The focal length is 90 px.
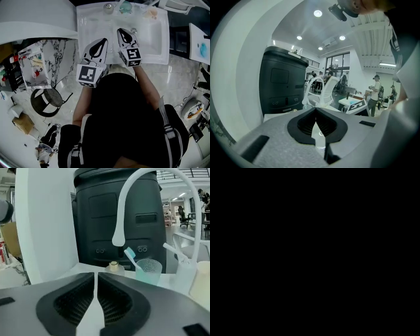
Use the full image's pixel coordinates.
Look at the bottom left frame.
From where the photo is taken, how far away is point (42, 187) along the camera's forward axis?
25.4cm

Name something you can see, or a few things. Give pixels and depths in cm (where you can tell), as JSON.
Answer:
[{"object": "bottle", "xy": [115, 267], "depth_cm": 29.9}, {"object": "curved white tap", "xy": [122, 211], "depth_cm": 17.7}, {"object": "toothbrush", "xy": [131, 255], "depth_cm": 22.2}, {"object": "beige cup", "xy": [208, 282]}]

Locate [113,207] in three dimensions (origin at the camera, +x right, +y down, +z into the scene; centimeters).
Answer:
(4.7, -22.8, 42.3)

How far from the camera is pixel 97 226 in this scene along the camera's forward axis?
47.9cm

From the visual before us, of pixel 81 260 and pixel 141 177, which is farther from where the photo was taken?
pixel 81 260

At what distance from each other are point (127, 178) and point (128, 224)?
24.8cm

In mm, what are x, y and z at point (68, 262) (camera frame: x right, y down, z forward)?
(-187, 59, 462)

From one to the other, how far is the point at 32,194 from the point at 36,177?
0.267 ft

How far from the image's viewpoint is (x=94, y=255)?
54.5cm

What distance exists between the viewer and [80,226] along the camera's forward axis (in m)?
0.52

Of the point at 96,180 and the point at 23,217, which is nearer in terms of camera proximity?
the point at 23,217

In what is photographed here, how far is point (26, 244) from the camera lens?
1.034 ft

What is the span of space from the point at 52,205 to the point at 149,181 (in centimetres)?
51.2

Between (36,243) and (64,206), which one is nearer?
(36,243)

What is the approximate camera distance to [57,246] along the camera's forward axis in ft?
1.25

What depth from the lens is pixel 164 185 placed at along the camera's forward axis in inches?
153.43

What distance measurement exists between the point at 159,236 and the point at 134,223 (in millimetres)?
159

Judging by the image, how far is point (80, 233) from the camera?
1.772 ft
